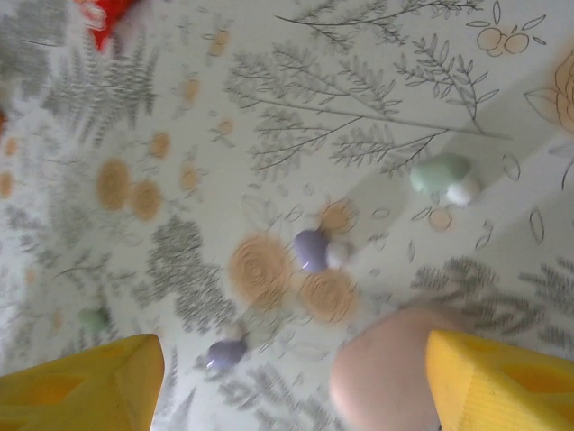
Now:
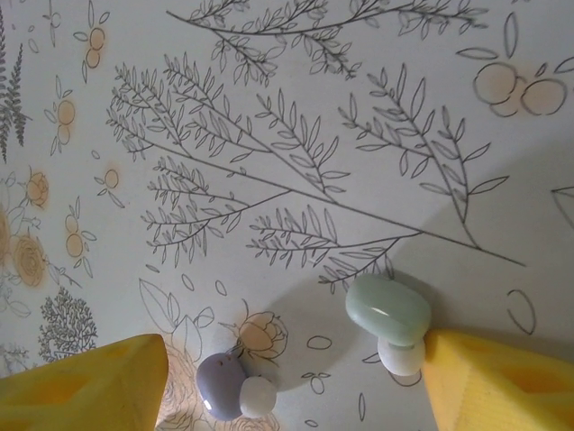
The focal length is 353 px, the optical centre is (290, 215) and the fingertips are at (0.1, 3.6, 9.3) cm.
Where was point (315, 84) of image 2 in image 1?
[379, 50]
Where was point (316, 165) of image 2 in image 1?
[379, 99]
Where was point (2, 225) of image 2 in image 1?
[124, 177]
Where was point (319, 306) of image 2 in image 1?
[380, 189]
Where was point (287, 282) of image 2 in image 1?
[358, 176]
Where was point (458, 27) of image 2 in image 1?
[466, 11]
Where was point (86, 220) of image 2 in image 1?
[201, 161]
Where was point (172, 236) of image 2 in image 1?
[272, 160]
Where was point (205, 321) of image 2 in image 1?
[295, 216]
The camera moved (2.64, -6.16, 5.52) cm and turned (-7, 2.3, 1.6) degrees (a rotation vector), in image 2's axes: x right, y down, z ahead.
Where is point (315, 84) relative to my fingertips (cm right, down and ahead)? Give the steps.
In image 1: (379, 50)
Lens distortion: small
With the camera's turn undone = (379, 50) rotated by (7, -2.3, -1.6) degrees = (364, -7)
Parallax in y = -7 - 84 = -91 px
Pixels from centre = -7 - 215 = -222 px
Depth = (focal length × move down - pixels from centre × move ahead) / parallax = (353 × (-6.16) - (-222) × 5.52) / (-91) = (-2174.48 - (-1225.44)) / (-91) = -949.04 / (-91) = 10.4 cm
Right of the camera = (x - centre x) × depth / focal length = (315 - 290) × 10.4 / 353 = 0.7 cm
Down from the camera = (y - centre y) × depth / focal length = (84 - 215) × 10.4 / 353 = -3.9 cm
Offset = (right, down, depth) - fingertips = (0.7, -3.9, 10.4) - (0.1, 3.6, 9.3) = (0.6, -7.5, 1.1) cm
Between the fingers? no
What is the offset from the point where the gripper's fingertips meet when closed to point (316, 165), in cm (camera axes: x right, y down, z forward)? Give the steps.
In image 1: (379, 99)
Lens distortion: small
With the camera's turn undone = (379, 99) rotated by (7, -2.3, -1.6) degrees = (364, 48)
Parallax in y = 48 - 165 = -117 px
Pixels from centre = 48 - 215 = -167 px
Depth = (focal length × move down - pixels from centre × move ahead) / parallax = (353 × (-6.16) - (-167) × 5.52) / (-117) = (-2174.48 - (-921.84)) / (-117) = -1252.64 / (-117) = 10.7 cm
Right of the camera = (x - centre x) × depth / focal length = (316 - 290) × 10.7 / 353 = 0.8 cm
Down from the camera = (y - centre y) × depth / focal length = (165 - 215) × 10.7 / 353 = -1.5 cm
Offset = (right, down, depth) - fingertips = (0.8, -1.5, 10.7) - (0.1, 3.6, 9.3) = (0.7, -5.1, 1.4) cm
Between the fingers? no
